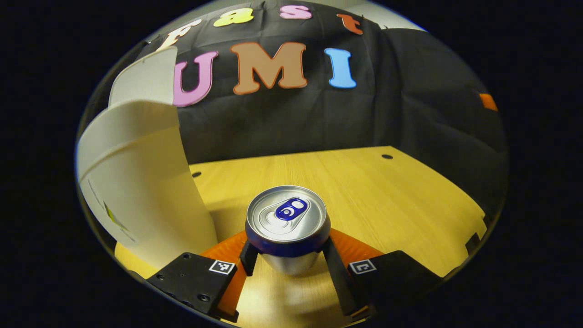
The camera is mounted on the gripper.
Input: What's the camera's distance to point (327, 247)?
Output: 4.0 inches.
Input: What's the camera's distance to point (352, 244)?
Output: 3.6 inches.
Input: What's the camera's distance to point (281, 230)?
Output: 3.4 inches.
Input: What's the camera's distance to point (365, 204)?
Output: 11.7 inches.
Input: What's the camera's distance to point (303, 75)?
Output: 19.9 inches.
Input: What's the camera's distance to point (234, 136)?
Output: 23.9 inches.
